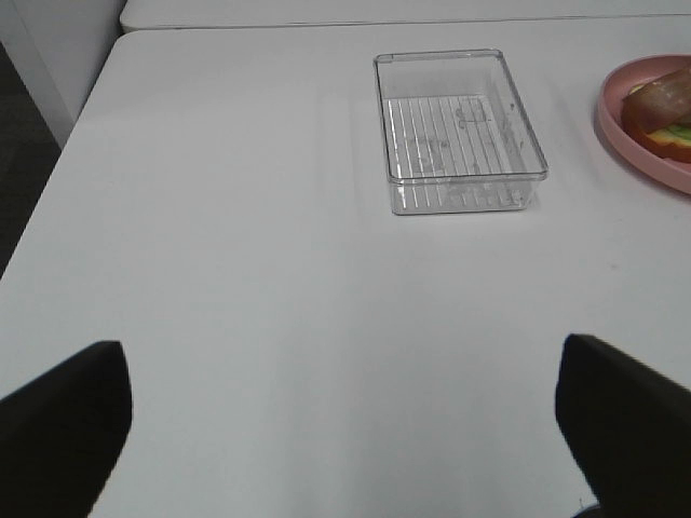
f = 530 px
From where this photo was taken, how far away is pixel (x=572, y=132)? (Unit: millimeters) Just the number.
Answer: 548
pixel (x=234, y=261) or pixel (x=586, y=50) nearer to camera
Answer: pixel (x=234, y=261)
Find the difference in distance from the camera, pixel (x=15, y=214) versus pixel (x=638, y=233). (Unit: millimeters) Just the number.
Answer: 1051
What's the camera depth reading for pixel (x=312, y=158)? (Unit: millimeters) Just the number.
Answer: 531
